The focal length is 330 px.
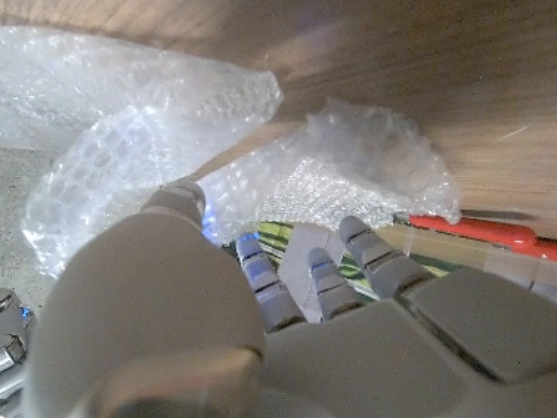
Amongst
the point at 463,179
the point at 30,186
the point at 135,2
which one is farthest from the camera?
the point at 30,186

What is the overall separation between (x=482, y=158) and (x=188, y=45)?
140 mm

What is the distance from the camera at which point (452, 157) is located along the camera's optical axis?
176mm

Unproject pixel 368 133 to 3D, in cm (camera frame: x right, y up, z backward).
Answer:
(3.4, 2.6, -13.7)

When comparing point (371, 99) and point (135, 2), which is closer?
point (135, 2)

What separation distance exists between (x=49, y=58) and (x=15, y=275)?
79.6 cm

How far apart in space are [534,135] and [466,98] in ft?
0.107

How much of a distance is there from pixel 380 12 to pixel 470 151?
0.301 feet

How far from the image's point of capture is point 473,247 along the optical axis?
378mm

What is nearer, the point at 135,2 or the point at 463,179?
the point at 135,2

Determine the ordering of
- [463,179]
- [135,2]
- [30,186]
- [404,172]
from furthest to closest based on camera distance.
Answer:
[30,186] > [463,179] > [404,172] > [135,2]

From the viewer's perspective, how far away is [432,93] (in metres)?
0.130

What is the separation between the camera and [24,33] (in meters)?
0.147

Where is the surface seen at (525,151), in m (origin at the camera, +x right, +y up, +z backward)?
(0.098, 0.020, -0.153)

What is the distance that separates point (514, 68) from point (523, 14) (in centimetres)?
2.1

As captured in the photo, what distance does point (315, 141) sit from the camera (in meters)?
0.138

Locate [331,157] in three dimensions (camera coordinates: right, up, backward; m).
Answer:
(0.020, 0.018, -0.137)

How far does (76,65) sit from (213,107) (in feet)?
0.225

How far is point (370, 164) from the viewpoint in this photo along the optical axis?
0.139 meters

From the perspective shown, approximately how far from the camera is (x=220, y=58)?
136 mm

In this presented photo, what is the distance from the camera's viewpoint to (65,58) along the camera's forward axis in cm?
14.3

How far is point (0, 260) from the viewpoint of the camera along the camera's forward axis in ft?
2.226

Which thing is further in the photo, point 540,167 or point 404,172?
point 540,167
